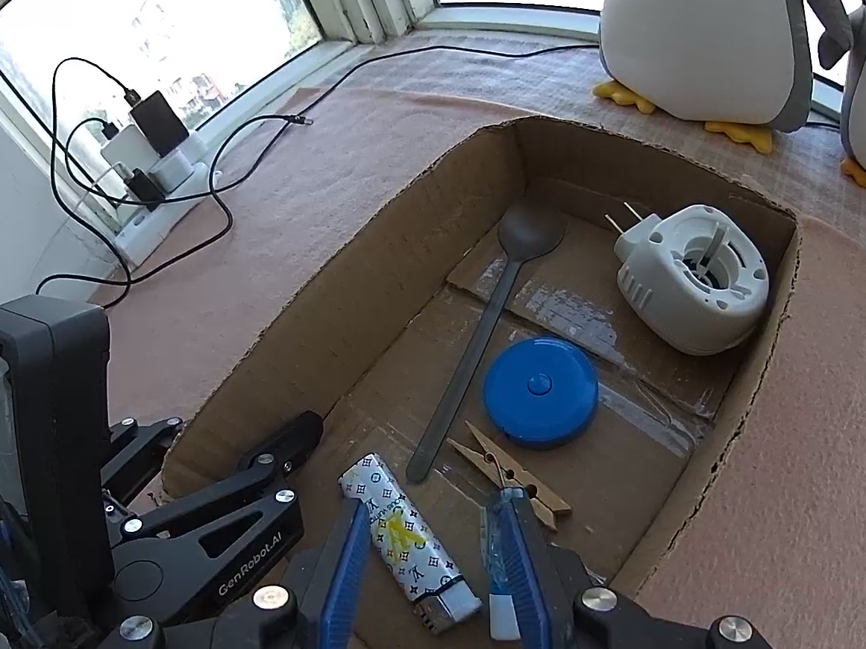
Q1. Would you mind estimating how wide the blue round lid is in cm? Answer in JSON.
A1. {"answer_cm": 4.9}

